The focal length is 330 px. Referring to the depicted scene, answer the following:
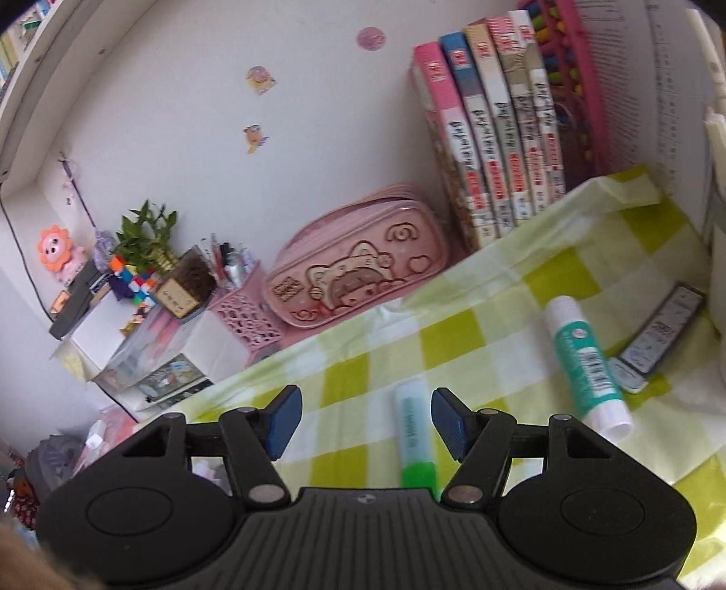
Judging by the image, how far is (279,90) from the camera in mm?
328

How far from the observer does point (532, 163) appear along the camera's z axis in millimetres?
217

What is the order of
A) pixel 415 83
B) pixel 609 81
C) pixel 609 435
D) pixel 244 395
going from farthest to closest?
pixel 244 395 > pixel 415 83 > pixel 609 81 > pixel 609 435

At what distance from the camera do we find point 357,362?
335 millimetres

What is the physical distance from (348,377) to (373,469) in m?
0.111

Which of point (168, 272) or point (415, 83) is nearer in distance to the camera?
point (415, 83)

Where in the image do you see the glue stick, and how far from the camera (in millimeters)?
(586, 363), 166 millimeters

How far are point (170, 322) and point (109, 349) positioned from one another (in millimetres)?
108

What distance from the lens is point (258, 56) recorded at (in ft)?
0.980

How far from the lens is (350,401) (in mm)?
298

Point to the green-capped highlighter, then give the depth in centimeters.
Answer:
(415, 447), 21.1 centimeters

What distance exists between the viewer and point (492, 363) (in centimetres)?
24.3

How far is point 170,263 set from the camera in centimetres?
41.9

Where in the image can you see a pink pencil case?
[359,268]

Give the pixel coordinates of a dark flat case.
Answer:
(663,336)

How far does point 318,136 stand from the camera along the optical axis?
1.199ft

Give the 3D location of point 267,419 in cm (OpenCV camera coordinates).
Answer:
(-2.8, 2.9, 9.0)

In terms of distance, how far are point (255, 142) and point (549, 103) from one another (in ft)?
1.092

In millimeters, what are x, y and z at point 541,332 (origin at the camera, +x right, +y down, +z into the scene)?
(135, 13, 235)

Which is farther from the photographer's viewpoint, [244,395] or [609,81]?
[244,395]

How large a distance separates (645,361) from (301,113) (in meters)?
0.414
